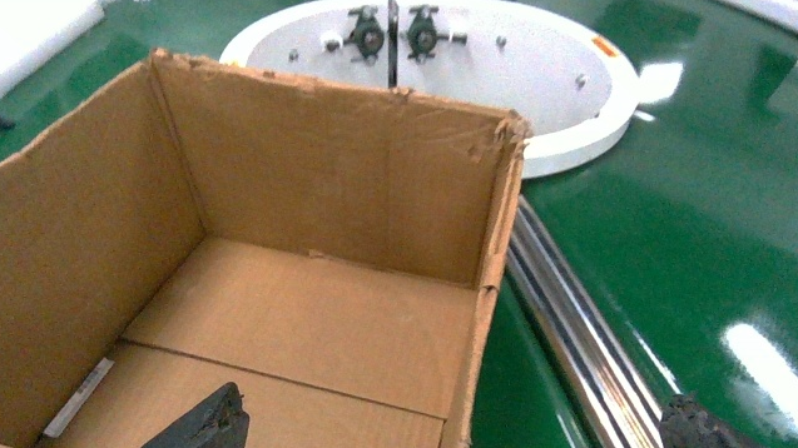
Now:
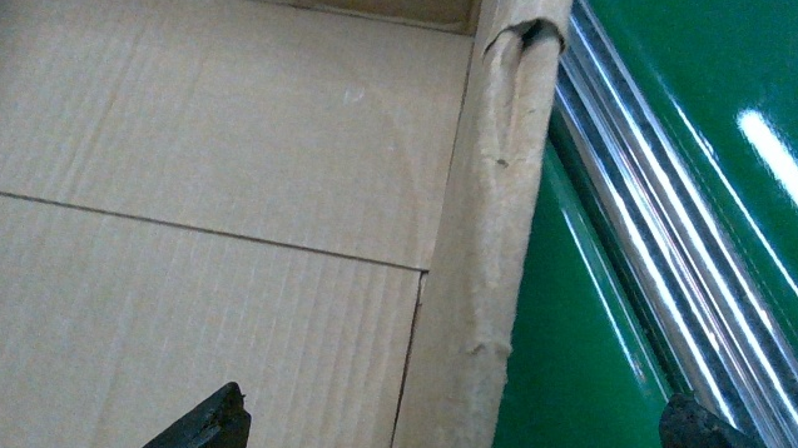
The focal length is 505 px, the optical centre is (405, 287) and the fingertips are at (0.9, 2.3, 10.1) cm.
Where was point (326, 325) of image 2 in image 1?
out of view
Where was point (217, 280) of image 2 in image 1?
[317, 417]
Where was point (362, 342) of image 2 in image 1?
out of view
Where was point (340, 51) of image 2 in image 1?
[399, 294]
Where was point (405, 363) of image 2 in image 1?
out of view
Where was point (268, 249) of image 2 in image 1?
[350, 400]
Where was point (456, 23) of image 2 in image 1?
[467, 283]
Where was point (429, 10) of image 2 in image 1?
[452, 276]
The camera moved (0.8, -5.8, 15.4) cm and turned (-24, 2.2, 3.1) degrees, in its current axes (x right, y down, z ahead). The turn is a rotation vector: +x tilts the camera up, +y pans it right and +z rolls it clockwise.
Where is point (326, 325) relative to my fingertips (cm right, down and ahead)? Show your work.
Match in image 1: out of view, so can't triangulate
Depth by eye ≈ 23.3 cm
Right of the camera = (x − centre x) × depth ÷ focal length = (326 − 405) × 23.3 ÷ 505 = -3.6 cm
Down from the camera = (y − centre y) × depth ÷ focal length = (325 − 287) × 23.3 ÷ 505 = 1.8 cm
Offset = (right, down, depth) − fingertips = (-3.6, 1.8, 23.3) − (0.9, 2.3, 10.1) = (-4.5, -0.5, 13.2) cm
Would closing now pinch that exact spot? no
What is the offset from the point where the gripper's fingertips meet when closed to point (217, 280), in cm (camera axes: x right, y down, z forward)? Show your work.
Match in image 1: (317, 417)
Lens distortion: small
With the camera's turn undone = (317, 417) rotated by (24, -2.2, -3.1) degrees = (300, 207)
Disparity in x = 300 − 217 = 83 px
Pixels from centre = 300 − 405 = -105 px
Depth = (focal length × move right − pixels from centre × move ahead) ÷ disparity = (505 × 0.8 − (-105) × 15.4) ÷ 83 = (404 − (-1617)) ÷ 83 = 2021 ÷ 83 = 24.3 cm
Right of the camera = (x − centre x) × depth ÷ focal length = (217 − 405) × 24.3 ÷ 505 = -9.0 cm
Down from the camera = (y − centre y) × depth ÷ focal length = (280 − 287) × 24.3 ÷ 505 = -0.3 cm
Offset = (right, down, depth) − fingertips = (-9.0, -0.3, 24.3) − (0.9, 2.3, 10.1) = (-9.9, -2.6, 14.2) cm
Would closing now pinch that exact spot? no
